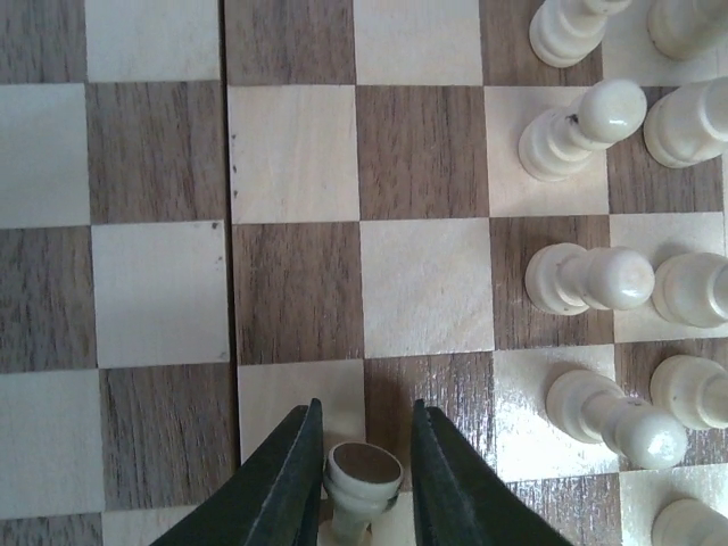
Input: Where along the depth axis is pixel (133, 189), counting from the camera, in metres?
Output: 0.095 m.
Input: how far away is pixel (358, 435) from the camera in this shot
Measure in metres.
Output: 0.099 m.
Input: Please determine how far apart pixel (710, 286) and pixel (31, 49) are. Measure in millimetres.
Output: 151 mm.
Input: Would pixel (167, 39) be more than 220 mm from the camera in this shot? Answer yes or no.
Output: No.
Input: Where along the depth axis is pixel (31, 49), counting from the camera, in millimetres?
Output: 94 mm.
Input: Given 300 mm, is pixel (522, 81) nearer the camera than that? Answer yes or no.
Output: Yes.
